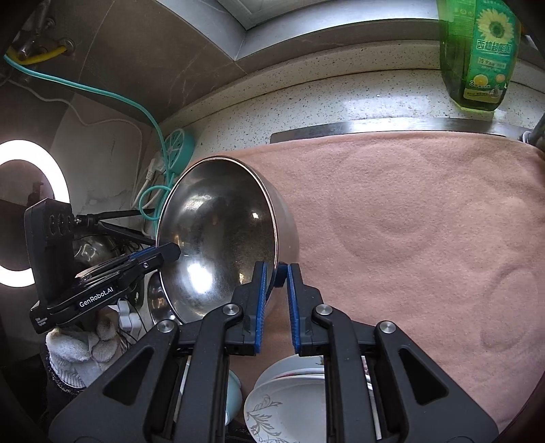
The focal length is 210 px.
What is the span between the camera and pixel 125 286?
0.129 m

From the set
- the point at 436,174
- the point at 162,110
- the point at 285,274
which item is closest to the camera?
the point at 285,274

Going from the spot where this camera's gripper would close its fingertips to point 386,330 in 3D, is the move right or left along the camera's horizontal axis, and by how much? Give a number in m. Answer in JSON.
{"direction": "right", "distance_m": 0.042}

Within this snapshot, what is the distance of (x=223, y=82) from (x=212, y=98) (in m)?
0.044

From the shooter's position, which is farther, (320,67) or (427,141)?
(320,67)

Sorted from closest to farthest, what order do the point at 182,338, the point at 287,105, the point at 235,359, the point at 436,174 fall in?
1. the point at 182,338
2. the point at 436,174
3. the point at 235,359
4. the point at 287,105

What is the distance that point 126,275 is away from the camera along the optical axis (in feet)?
0.439

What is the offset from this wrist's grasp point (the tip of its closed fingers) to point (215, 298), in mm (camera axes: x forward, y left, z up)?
(48, 54, -40)

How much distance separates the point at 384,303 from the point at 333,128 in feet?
0.709

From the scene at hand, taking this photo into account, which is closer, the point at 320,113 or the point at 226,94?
the point at 320,113

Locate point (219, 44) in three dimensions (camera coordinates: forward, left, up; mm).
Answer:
(240, 86, 267)

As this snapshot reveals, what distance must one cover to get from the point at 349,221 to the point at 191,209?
0.156 metres

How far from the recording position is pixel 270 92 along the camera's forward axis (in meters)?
0.331

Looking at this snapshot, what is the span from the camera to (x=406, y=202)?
0.165 meters

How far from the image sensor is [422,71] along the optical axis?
0.192 metres

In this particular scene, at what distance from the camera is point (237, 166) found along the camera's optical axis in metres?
0.161

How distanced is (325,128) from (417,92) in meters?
0.148

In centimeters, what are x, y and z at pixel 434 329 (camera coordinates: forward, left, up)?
(12.5, -14.3, -10.2)

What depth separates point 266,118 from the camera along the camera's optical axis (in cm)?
32.3

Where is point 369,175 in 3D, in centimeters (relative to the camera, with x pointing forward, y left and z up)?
(19.0, -9.5, 3.9)

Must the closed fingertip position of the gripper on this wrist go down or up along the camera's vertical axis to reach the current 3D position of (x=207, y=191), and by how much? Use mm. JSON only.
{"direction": "up", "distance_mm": 59}

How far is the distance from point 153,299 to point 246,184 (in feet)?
0.800

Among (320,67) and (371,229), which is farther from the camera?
(320,67)

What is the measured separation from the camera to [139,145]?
466mm

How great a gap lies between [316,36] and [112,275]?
0.357 metres

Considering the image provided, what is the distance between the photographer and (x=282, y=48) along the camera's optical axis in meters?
0.239

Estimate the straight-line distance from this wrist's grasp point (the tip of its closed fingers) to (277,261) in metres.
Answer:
0.019
